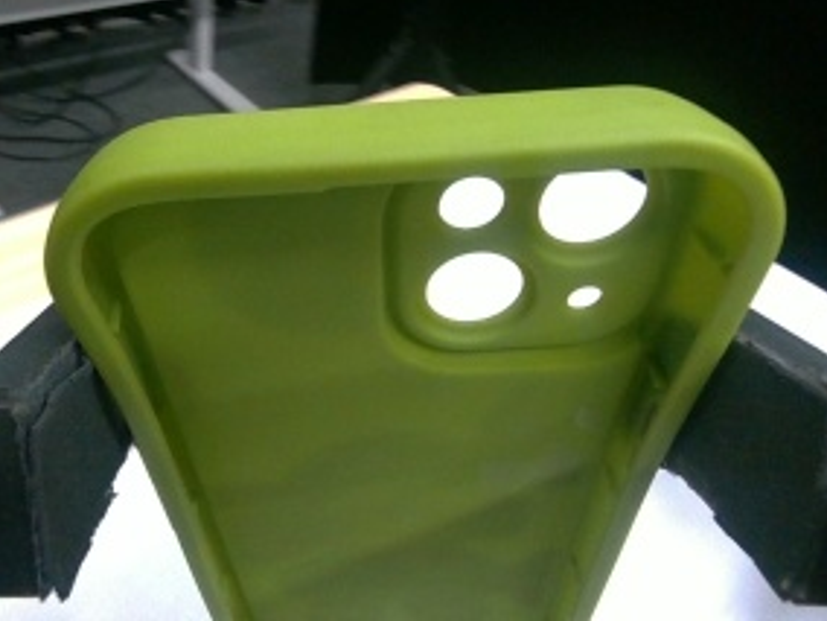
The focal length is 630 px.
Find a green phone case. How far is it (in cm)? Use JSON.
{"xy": [374, 403], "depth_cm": 8.4}
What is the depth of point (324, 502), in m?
0.096
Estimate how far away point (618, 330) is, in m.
0.079
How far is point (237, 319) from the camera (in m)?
0.075
